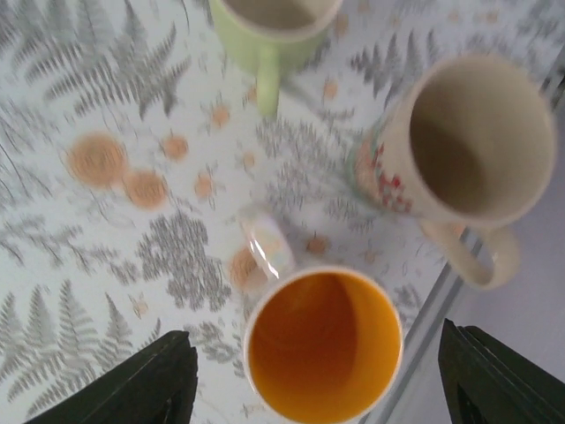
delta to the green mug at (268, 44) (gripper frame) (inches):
left by 1.4, up by 2.6 and forward by 6.6
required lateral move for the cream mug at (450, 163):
right
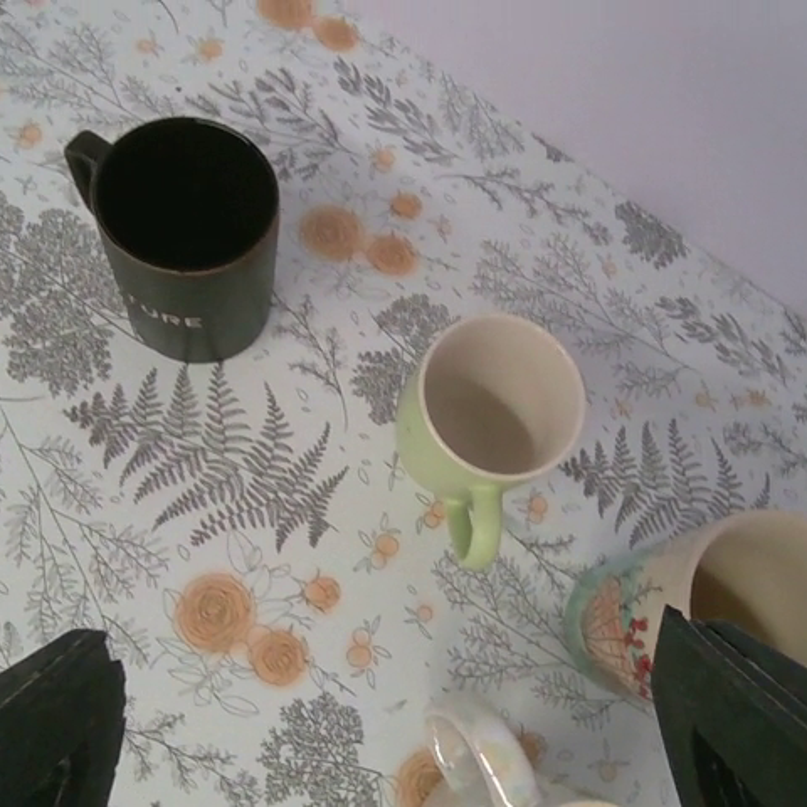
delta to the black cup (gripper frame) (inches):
left by 4.7, up by 0.7 and forward by 12.0
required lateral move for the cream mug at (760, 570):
right
